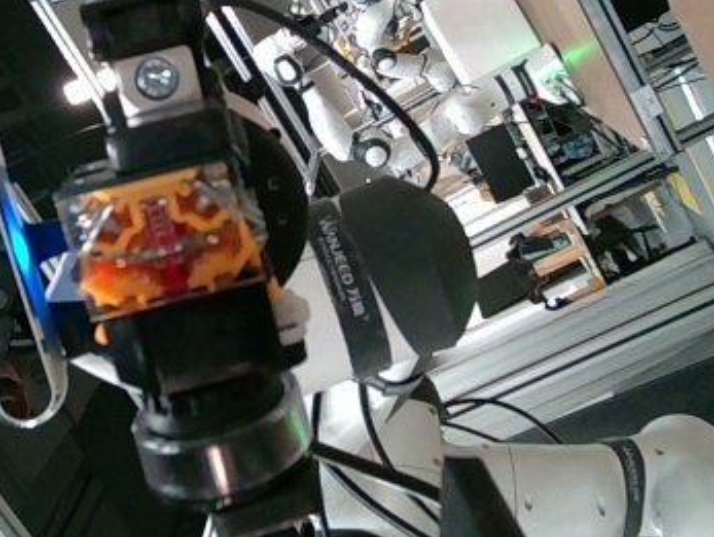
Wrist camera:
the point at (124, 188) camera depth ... 14.2 cm.
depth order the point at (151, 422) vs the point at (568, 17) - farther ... The point at (568, 17).
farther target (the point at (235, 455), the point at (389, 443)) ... The point at (389, 443).
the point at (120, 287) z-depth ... 14.4 cm.
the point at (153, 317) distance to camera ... 14.7 cm.
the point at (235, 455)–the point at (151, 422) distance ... 1.8 cm.
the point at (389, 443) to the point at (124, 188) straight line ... 51.4 cm.
